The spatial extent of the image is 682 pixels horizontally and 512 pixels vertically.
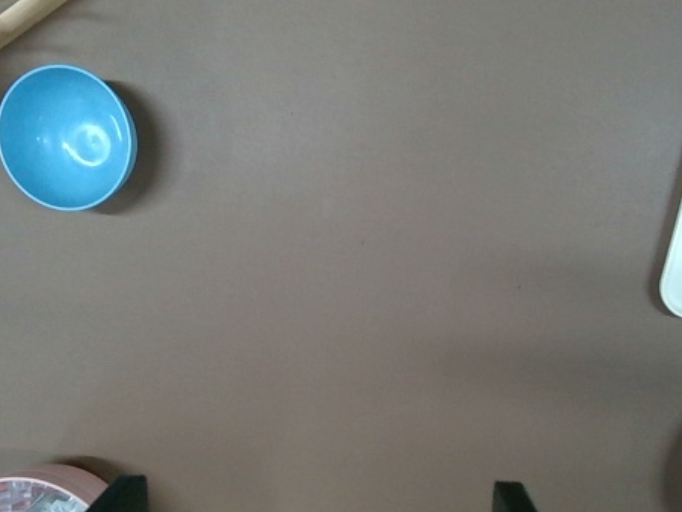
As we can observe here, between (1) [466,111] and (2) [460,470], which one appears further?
(2) [460,470]

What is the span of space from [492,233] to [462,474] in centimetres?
26.6

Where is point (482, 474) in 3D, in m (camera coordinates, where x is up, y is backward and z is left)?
(-0.240, -0.624, -0.155)

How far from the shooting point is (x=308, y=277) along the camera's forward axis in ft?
2.020

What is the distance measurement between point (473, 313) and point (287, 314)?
0.195m

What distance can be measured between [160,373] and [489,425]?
1.195ft

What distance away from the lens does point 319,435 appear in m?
0.636

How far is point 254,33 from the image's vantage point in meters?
0.592

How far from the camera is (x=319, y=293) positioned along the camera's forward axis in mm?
617

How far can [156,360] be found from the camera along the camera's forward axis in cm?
64.3

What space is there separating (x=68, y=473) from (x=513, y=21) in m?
0.658

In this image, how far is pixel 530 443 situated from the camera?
61.4 centimetres

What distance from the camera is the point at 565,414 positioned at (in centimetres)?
60.7

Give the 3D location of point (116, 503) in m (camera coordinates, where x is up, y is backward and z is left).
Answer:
(-0.057, -0.131, 0.051)

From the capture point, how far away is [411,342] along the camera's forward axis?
2.013 ft

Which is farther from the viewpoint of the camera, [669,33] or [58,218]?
[58,218]

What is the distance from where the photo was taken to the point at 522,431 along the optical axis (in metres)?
0.613

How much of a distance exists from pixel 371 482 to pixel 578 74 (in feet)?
1.555

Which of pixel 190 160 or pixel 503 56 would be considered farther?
pixel 190 160

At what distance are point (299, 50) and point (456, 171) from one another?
19.5cm

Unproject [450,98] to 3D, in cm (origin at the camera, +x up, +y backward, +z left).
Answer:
(15.3, -58.0, -10.8)
